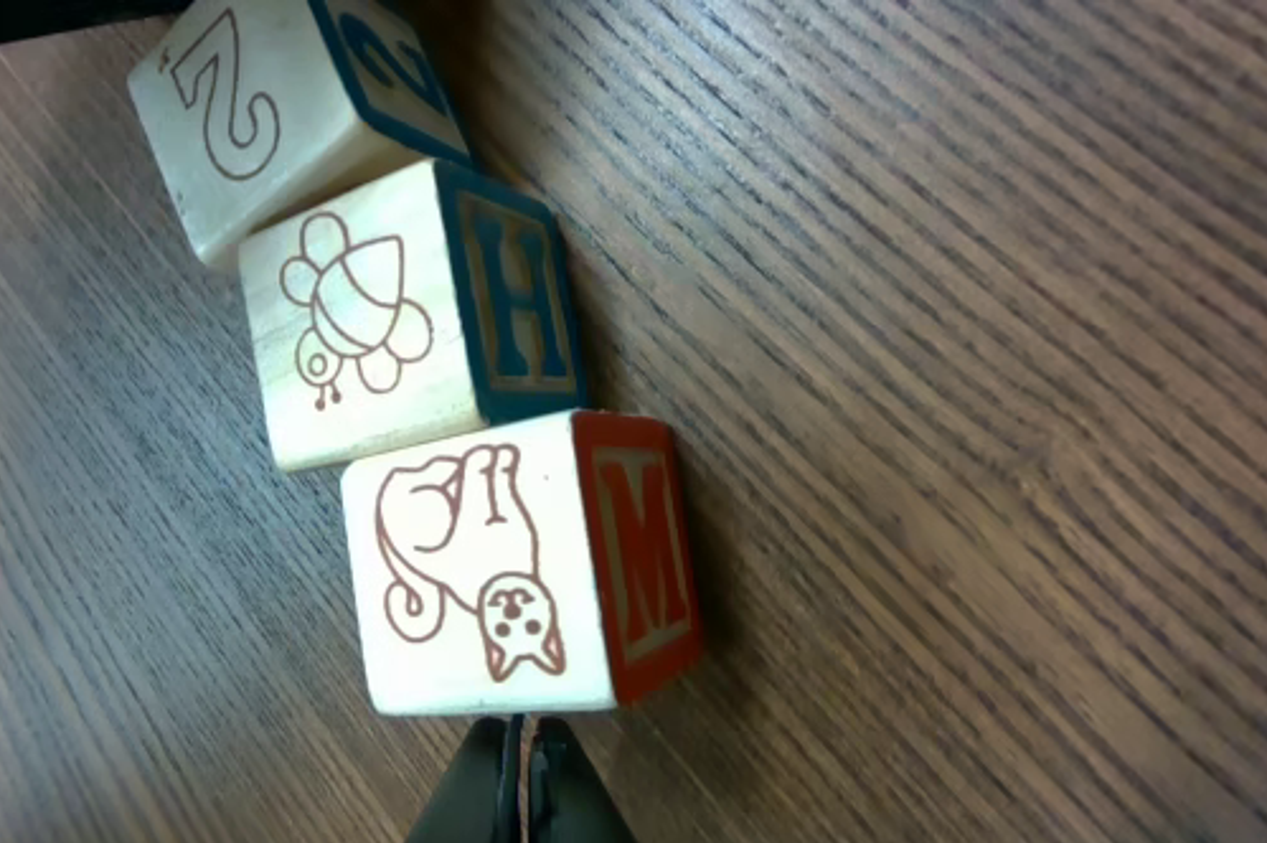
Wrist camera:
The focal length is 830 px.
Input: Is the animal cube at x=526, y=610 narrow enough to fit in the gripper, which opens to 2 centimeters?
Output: No
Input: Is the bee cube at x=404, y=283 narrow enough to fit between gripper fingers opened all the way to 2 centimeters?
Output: No
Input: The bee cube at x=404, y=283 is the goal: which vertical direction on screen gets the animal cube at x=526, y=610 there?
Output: Up
